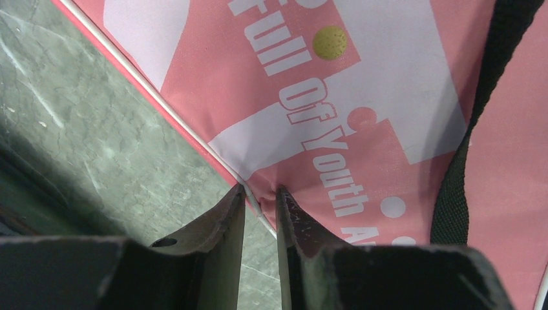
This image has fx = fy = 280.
Of the right or left border of the picture, which does the black strap at (514, 12) sit nearer to? Right.
If the robot grabbed at the view's centre and missed the black strap at (514, 12), which way should the next attempt move, left or right? Right.
